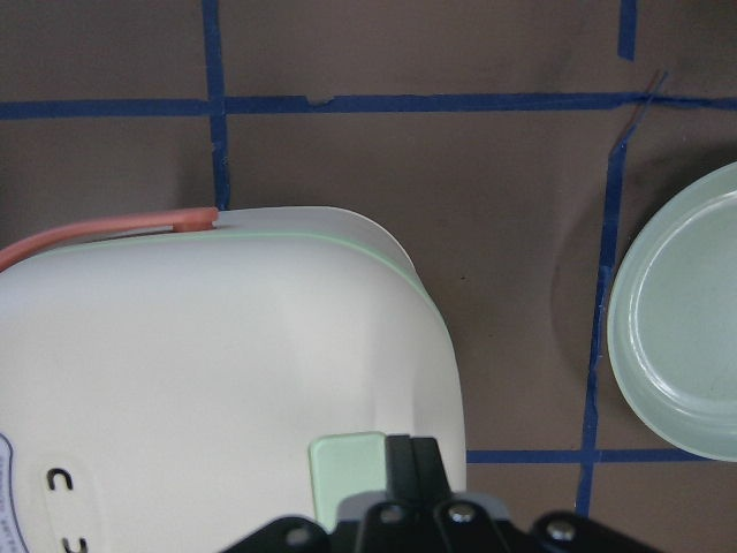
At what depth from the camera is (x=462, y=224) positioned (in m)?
0.34

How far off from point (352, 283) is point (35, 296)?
101 mm

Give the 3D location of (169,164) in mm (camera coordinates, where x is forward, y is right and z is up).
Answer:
(333, -125, 70)

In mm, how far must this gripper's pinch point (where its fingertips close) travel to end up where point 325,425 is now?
32

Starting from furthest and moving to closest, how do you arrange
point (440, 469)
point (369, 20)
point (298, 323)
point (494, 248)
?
point (494, 248)
point (369, 20)
point (298, 323)
point (440, 469)

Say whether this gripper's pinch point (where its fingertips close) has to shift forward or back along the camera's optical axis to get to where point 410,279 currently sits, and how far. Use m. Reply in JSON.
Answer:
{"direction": "forward", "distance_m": 0.030}

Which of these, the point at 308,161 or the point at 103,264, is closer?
the point at 103,264

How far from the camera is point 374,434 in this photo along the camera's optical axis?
0.17 meters

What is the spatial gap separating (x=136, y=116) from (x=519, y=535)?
1.032ft

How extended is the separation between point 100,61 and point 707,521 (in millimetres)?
515

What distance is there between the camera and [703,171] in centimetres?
33.1

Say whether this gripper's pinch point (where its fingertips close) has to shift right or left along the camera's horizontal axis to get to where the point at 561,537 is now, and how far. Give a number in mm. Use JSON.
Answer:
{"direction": "right", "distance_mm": 25}

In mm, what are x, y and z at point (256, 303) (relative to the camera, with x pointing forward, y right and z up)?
(169, -36, -9)

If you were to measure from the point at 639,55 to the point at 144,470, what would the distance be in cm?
33.5

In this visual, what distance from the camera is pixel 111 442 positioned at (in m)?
0.18

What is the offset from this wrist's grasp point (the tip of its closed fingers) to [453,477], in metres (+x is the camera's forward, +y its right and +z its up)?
(0.020, 0.016, -0.010)

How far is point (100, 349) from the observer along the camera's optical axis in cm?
17.0

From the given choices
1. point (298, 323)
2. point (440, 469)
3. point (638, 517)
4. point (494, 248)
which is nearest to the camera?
point (440, 469)

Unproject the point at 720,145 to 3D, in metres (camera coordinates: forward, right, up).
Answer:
(0.328, 0.215, 0.080)

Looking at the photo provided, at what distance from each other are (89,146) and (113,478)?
0.23 m

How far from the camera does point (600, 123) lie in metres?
0.33

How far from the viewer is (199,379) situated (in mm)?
172

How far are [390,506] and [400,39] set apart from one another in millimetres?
275

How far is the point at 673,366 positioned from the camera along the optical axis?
35.0 centimetres

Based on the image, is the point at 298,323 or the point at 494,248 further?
the point at 494,248

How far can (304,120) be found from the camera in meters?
0.33

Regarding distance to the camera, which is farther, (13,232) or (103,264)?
(13,232)
